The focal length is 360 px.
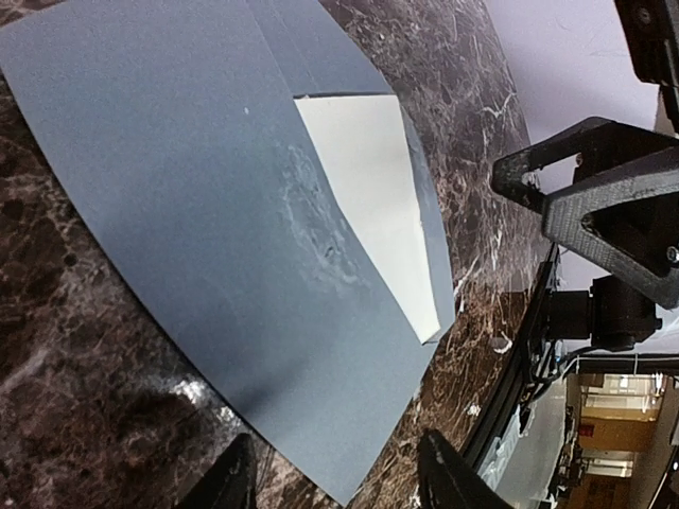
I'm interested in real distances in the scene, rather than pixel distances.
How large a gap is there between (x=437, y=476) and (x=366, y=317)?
90mm

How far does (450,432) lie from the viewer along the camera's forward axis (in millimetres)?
221

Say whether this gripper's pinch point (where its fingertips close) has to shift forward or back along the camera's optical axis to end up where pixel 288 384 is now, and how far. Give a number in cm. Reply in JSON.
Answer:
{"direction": "forward", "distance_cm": 3.2}

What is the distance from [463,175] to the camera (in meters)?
0.252

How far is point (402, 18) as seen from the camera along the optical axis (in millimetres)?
211

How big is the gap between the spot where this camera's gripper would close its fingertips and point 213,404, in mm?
42

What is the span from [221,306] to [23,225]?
63 millimetres

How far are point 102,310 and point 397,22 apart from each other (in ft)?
0.763

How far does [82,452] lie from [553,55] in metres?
0.654

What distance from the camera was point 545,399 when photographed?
45.9cm

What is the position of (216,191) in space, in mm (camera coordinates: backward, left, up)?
(-109, 36, 20)

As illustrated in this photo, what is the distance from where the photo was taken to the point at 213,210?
4.26 inches

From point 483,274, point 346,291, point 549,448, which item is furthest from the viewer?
point 549,448

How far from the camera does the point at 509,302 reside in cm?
31.9

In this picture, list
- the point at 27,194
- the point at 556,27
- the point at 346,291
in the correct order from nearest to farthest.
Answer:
the point at 27,194, the point at 346,291, the point at 556,27

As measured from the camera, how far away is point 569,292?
1.275 feet

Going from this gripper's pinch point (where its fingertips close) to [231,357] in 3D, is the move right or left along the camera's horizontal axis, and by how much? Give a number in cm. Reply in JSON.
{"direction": "left", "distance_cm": 3.4}

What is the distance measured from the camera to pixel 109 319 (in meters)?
0.085

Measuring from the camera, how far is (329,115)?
0.147 metres

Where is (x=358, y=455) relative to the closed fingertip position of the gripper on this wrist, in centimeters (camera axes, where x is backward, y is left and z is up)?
(-5.7, -1.0, -3.7)

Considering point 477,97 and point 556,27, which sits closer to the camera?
point 477,97

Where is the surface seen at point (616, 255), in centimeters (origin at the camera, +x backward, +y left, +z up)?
(-10.8, -10.8, 0.0)

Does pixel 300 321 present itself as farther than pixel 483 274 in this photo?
No

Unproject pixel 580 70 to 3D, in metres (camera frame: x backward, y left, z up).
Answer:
(-0.413, -0.382, 0.283)

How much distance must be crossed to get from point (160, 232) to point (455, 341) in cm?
19.5

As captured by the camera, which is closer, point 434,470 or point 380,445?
point 434,470

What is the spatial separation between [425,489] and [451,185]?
19.9 centimetres
